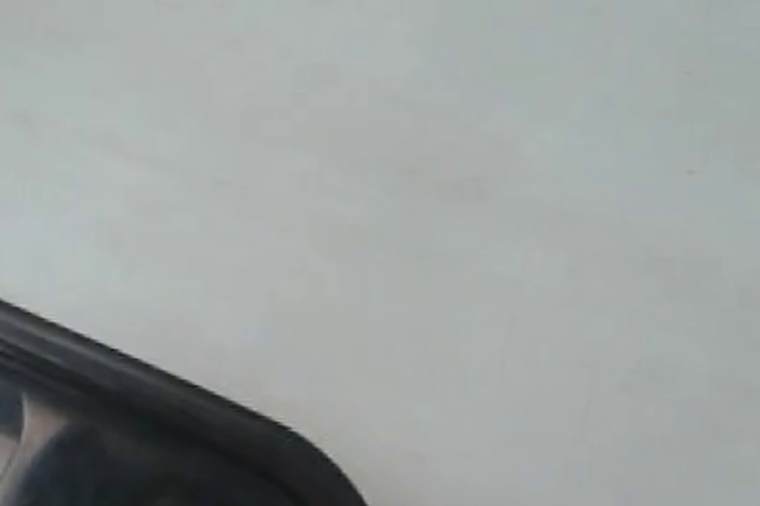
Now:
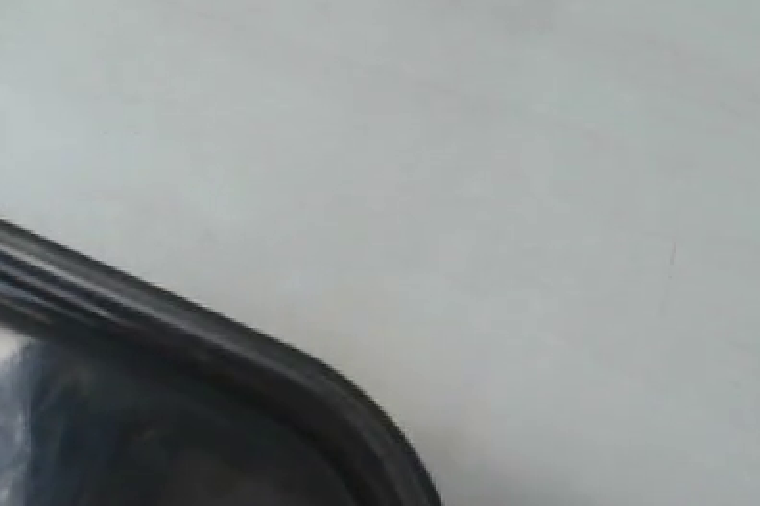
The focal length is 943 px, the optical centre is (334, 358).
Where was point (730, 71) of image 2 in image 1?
[585, 290]
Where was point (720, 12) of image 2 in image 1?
[578, 249]
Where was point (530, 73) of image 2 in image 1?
[445, 286]
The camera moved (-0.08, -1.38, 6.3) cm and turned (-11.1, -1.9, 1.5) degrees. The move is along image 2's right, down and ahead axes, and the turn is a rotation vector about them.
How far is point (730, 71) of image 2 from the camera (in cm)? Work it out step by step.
In image 1: (585, 290)
Lens distortion: small
With the camera's turn undone = (585, 290) rotated by (11.1, 1.9, -1.5) degrees = (624, 92)
Parallax in x = 624 − 730 = -106 px
Pixels from centre = 624 − 334 = 290 px
Depth = (focal length × move right − pixels from centre × move ahead) / parallax = (943 × (-0.08) − 290 × 6.3) / (-106) = (-75.44 − 1827) / (-106) = -1902.44 / (-106) = 17.9 cm
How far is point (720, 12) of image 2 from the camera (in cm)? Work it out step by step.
In image 1: (578, 249)
Lens distortion: small
With the camera's turn undone = (578, 249) rotated by (11.1, 1.9, -1.5) degrees = (618, 48)
Parallax in x = 618 − 720 = -102 px
Pixels from centre = 618 − 334 = 284 px
Depth = (focal length × move right − pixels from centre × move ahead) / parallax = (943 × (-0.08) − 284 × 6.3) / (-102) = (-75.44 − 1789.2) / (-102) = -1864.64 / (-102) = 18.3 cm
